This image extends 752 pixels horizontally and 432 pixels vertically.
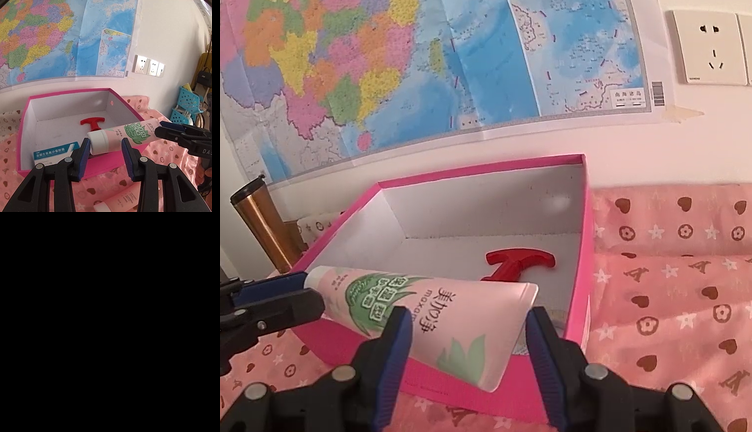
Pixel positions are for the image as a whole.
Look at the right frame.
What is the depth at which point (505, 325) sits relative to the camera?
11.2 cm

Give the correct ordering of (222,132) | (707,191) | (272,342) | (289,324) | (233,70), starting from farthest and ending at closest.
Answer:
(222,132)
(233,70)
(272,342)
(707,191)
(289,324)

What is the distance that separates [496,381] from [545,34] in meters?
0.329

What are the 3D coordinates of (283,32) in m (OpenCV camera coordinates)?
(-0.346, -0.335, 0.376)

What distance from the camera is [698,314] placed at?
0.219 m

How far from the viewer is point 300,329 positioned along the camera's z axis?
24.7 centimetres

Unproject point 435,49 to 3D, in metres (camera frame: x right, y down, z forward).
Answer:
(-0.059, -0.208, 0.334)

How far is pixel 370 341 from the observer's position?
0.087 meters

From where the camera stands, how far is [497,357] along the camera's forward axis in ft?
0.353

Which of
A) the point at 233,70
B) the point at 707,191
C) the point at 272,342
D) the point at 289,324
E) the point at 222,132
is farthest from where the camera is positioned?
the point at 222,132

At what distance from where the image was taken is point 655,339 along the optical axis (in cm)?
22.0

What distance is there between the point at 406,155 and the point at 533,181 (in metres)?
0.201

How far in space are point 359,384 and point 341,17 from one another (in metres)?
0.467

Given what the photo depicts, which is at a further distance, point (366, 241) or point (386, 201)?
point (386, 201)

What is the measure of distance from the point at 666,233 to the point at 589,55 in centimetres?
22.5

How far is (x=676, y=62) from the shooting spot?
0.253 m

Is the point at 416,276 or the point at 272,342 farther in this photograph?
the point at 272,342

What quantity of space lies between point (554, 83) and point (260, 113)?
590 millimetres

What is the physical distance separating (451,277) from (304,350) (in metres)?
0.220

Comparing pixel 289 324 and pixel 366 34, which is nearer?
pixel 289 324

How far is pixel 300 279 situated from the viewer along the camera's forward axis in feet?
0.581

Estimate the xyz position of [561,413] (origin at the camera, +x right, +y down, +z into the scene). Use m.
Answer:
(0.021, 0.050, 0.065)

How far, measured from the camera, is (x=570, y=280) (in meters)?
0.305
